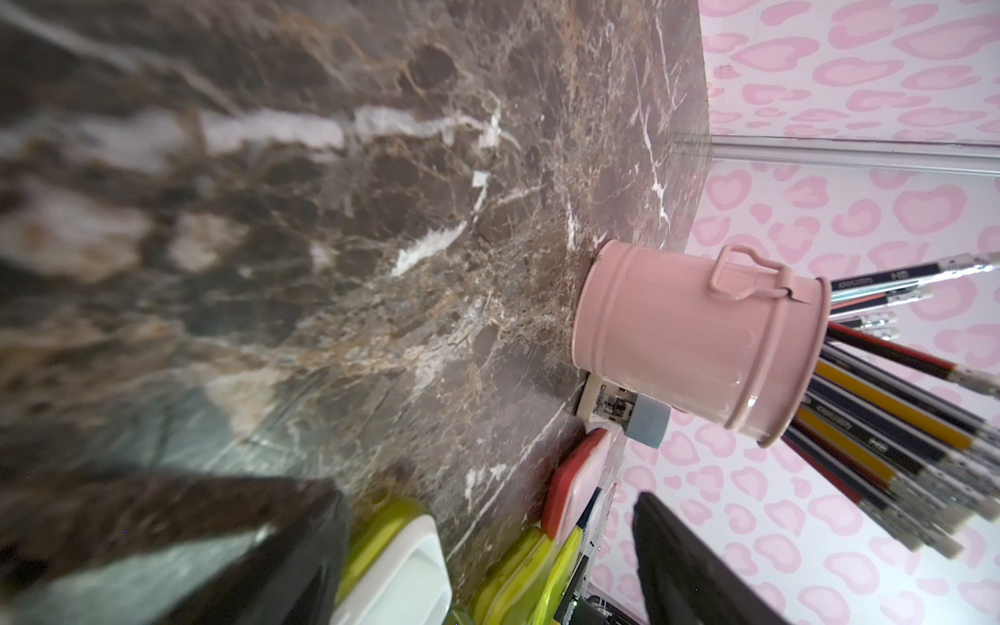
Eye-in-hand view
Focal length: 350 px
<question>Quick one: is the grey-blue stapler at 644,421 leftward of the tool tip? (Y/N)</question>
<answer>N</answer>
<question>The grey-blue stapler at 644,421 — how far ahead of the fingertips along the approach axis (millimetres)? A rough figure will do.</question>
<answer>approximately 142mm</answer>
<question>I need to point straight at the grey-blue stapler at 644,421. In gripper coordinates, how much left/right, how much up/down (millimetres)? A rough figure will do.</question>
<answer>120mm right, then 104mm down</answer>
